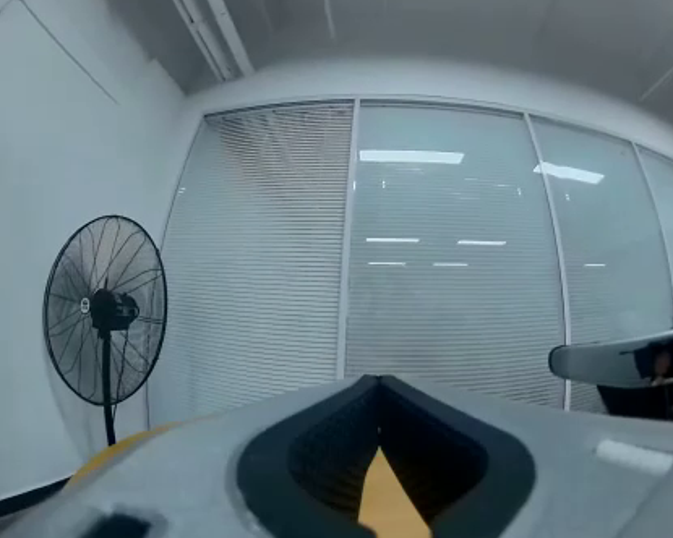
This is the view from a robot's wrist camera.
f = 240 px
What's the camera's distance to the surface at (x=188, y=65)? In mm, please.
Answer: 1474 mm.
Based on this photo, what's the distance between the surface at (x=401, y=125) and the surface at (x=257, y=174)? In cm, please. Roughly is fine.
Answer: Around 88 cm, point to point.
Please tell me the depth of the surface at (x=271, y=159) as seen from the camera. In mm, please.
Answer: 1326 mm.
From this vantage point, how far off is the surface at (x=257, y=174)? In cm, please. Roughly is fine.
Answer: Maybe 132 cm.
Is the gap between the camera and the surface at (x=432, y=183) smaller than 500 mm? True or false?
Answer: False.
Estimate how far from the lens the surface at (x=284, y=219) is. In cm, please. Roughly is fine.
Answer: 123 cm.
